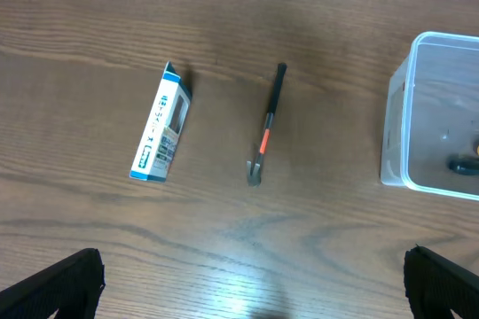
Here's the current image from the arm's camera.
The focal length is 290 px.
### How far must I translate sideways so my jaws align with the box seen at (172, 102)?
1. left: 10.8 centimeters 2. right: 10.8 centimeters
1

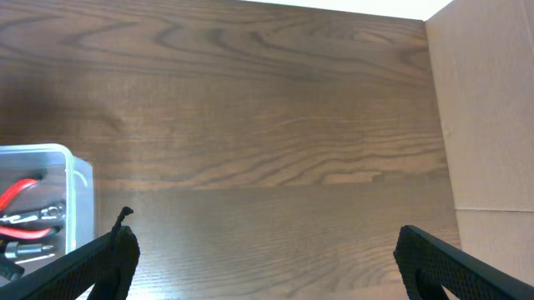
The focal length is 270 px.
### How far must I translate sideways so my jaws align with the container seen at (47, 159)?
1. right: 29.4 centimeters 2. left: 29.4 centimeters
2

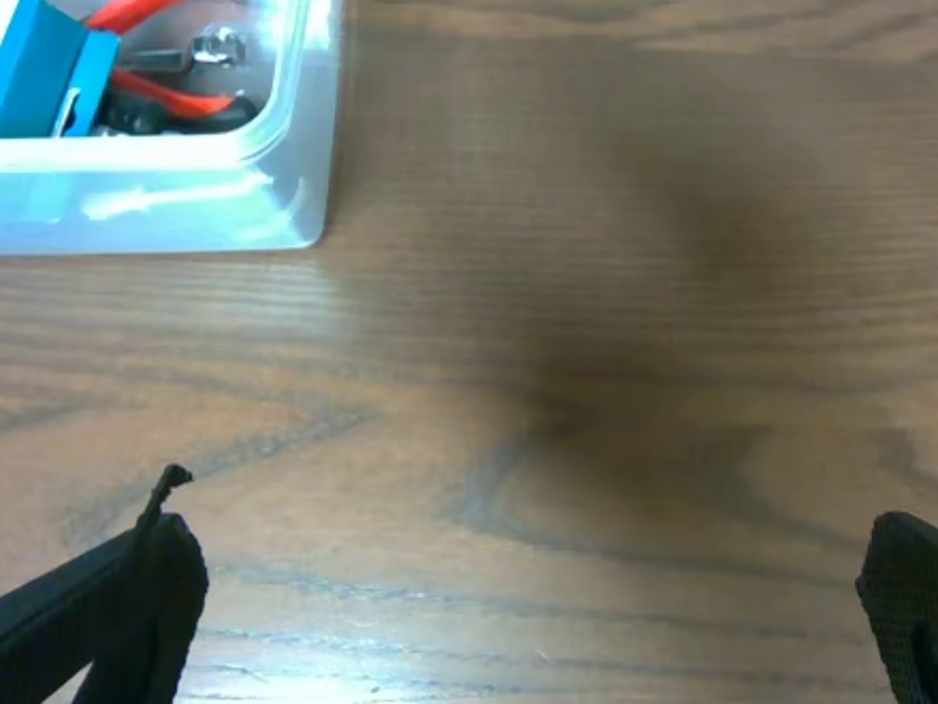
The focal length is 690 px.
### How far must I translate sideways so my jaws align with the container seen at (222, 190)?
1. right: 9.8 centimeters 2. left: 9.8 centimeters
2

